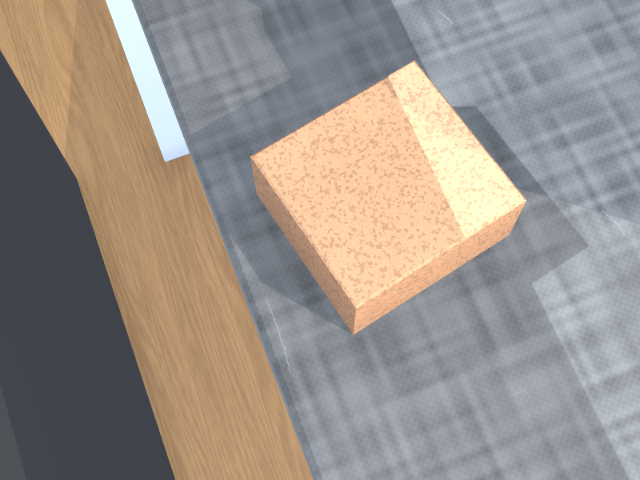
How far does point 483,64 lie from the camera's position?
1.129 feet

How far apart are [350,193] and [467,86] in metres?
0.078

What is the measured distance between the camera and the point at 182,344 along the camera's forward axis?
47.17 inches

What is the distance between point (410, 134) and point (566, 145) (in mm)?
67

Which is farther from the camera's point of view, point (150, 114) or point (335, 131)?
point (150, 114)

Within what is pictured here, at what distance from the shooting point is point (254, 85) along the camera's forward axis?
0.341m

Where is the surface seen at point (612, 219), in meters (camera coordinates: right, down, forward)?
(0.101, -0.007, 0.322)

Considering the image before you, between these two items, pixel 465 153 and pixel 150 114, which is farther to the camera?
pixel 150 114

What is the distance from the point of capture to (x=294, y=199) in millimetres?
291

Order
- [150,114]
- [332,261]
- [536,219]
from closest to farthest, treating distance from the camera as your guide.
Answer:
[332,261]
[536,219]
[150,114]

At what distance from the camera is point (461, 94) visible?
1.115 feet

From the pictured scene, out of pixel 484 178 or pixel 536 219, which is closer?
pixel 484 178

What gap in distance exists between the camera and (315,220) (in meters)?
0.288

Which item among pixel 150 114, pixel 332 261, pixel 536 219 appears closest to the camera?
pixel 332 261

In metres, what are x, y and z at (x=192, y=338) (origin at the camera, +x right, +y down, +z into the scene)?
(-0.164, 0.126, 1.201)

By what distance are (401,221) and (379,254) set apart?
0.043 feet

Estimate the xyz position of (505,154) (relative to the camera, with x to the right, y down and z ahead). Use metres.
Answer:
(0.066, -0.030, 0.331)

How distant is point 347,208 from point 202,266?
961 mm

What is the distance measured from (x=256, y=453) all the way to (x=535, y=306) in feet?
2.901

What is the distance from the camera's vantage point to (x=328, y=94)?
1.115ft

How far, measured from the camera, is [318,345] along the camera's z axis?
30.7 cm

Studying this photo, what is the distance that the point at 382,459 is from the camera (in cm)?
29.4

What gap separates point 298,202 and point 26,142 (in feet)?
2.288
